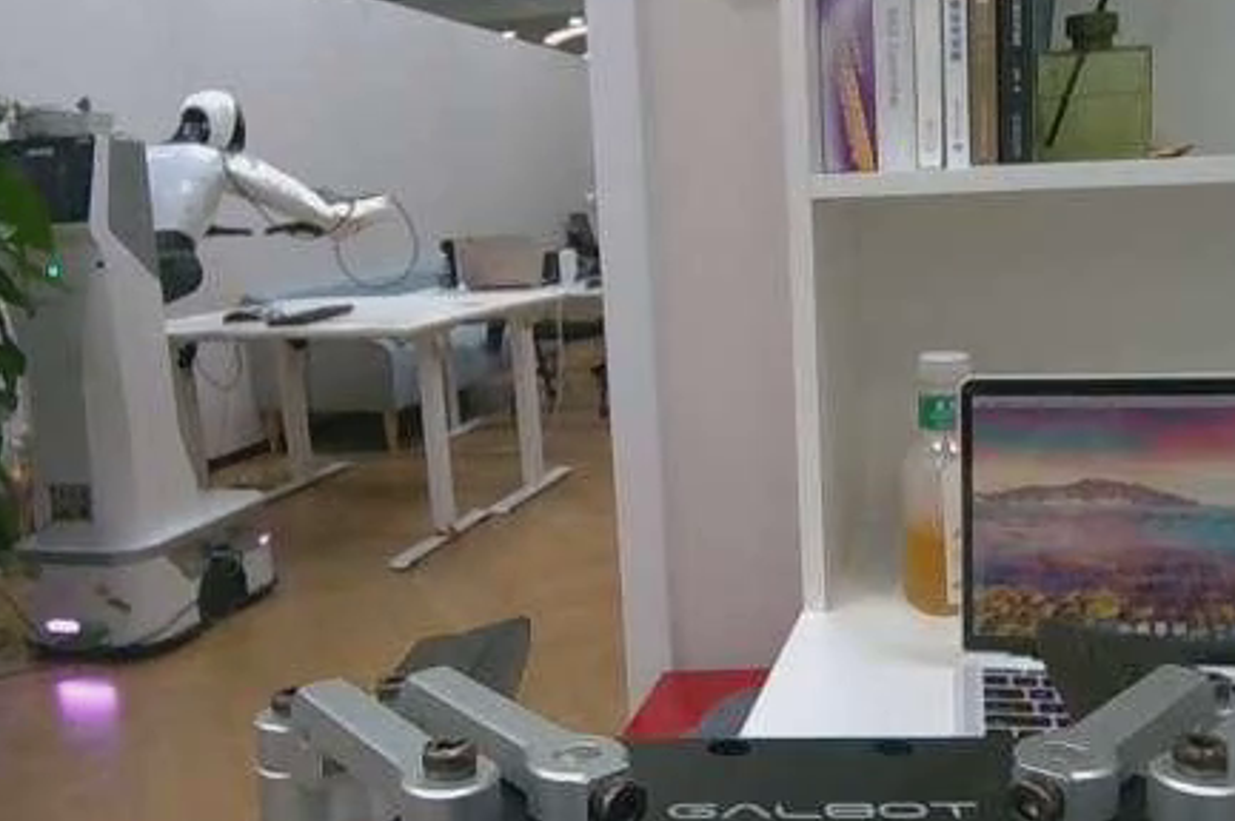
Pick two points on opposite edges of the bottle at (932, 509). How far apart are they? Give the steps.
Real size ≈ 20.6 cm
Edge pixels: (930, 614), (937, 352)
Size in the image = √((937 − 930)² + (614 − 352)²) = 262 px
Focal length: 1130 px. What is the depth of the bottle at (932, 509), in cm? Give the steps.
Distance from the camera = focal length × real size / size in the image = 1130 × 20.6 / 262 = 88.8 cm
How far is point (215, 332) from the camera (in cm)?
347.6
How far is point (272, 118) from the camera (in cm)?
482.1
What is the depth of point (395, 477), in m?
4.300
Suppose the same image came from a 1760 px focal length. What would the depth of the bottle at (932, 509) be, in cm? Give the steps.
Distance from the camera = focal length × real size / size in the image = 1760 × 20.6 / 262 = 138.4 cm
